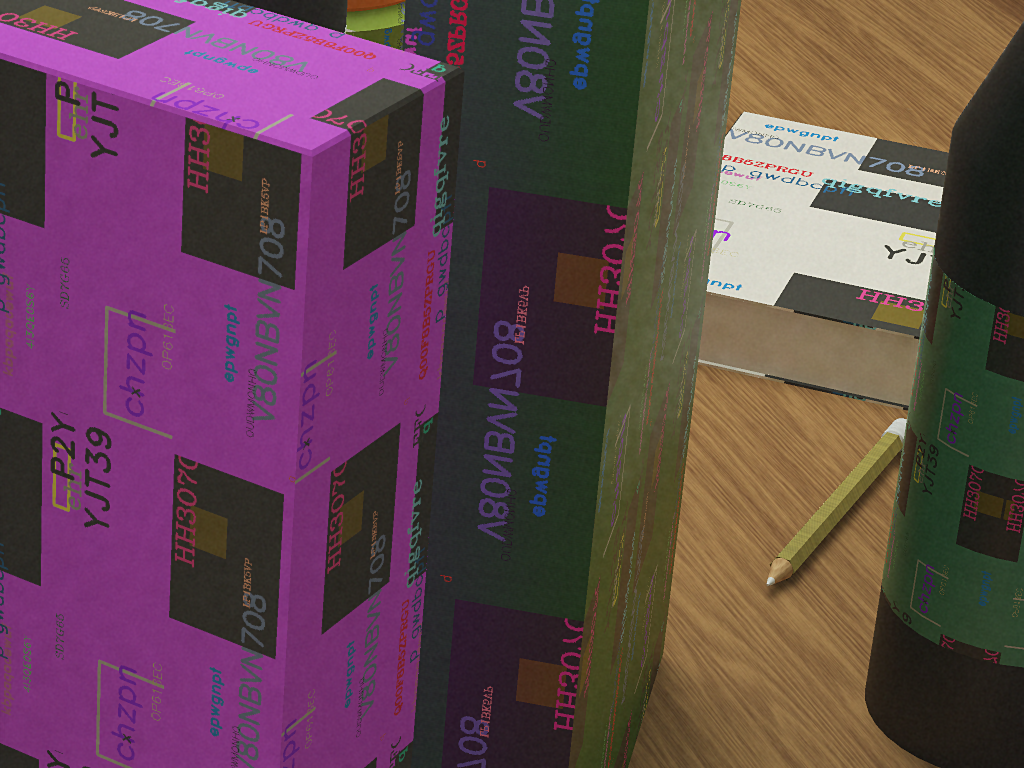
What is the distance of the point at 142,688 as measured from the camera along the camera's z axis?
61.7 centimetres

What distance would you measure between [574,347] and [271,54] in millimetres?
142

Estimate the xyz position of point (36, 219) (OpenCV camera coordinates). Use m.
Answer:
(-0.089, -0.031, 0.584)

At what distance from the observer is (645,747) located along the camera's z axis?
0.92m

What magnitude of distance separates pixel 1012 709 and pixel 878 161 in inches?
15.17

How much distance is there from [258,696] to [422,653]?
14.8 cm

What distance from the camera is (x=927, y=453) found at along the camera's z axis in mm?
896

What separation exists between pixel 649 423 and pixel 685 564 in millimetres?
216

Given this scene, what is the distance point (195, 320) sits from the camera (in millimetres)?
574

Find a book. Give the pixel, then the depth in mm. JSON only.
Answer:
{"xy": [821, 258], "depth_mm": 1164}

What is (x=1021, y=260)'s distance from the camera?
2.789ft

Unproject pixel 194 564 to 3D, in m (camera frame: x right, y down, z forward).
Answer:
(-0.060, 0.034, 0.597)

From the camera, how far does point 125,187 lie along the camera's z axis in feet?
1.87

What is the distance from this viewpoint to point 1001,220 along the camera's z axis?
850 mm

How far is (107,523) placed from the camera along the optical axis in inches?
23.80

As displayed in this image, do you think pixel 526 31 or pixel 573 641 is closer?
pixel 526 31

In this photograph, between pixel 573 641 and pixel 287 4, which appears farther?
pixel 287 4

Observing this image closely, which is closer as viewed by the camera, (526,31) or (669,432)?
(526,31)
